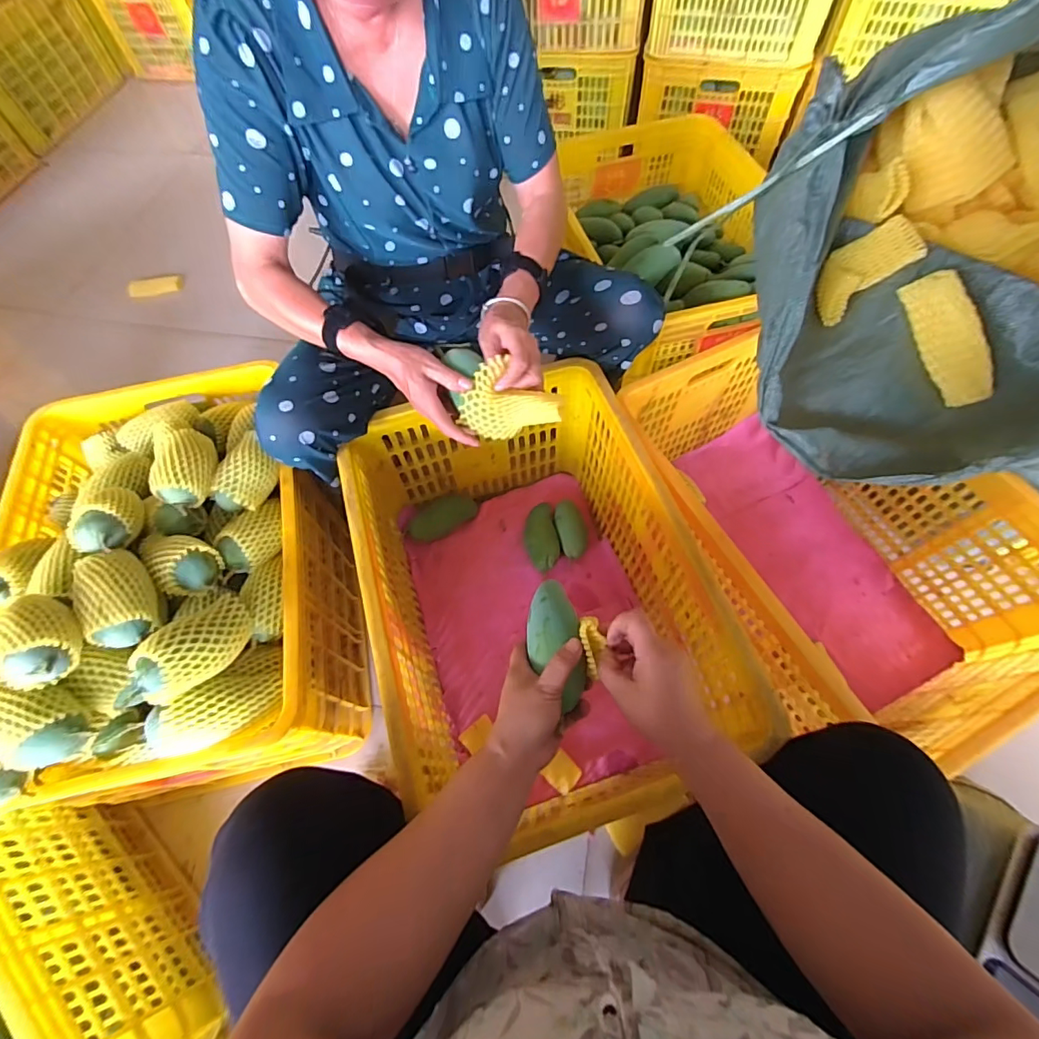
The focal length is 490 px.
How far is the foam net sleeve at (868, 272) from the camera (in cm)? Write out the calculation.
Opposite edges: (815, 305), (916, 229)
Actual size ≈ 13.2 cm
Size in the image = √((916 − 815)² + (305 − 229)²) = 126 px
Depth = focal length × actual size ÷ size in the image = 490 × 13.2 ÷ 126 = 51.3 cm
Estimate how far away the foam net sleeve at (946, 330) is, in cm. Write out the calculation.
Opposite edges: (929, 274), (974, 404)
Actual size ≈ 13.2 cm
Size in the image = √((974 − 929)² + (404 − 274)²) = 138 px
Depth = focal length × actual size ÷ size in the image = 490 × 13.2 ÷ 138 = 46.9 cm
